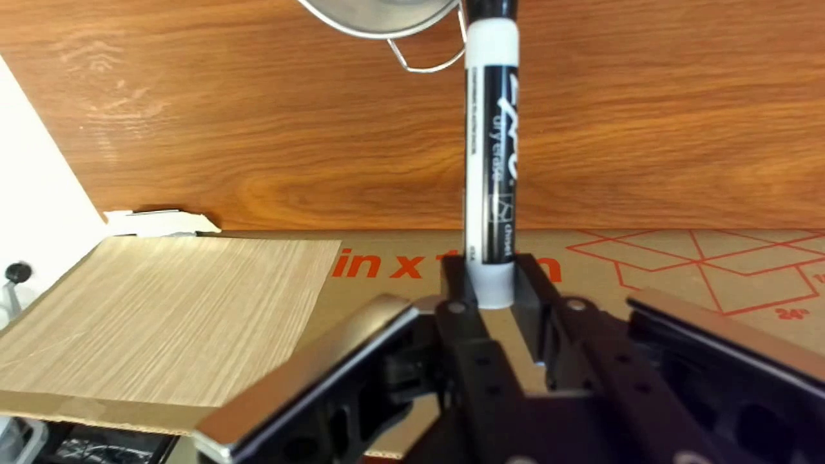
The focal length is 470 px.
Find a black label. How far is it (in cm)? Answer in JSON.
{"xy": [499, 75], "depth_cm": 14.8}
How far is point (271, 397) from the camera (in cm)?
9.3
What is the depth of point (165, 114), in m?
0.33
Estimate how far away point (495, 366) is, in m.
0.10
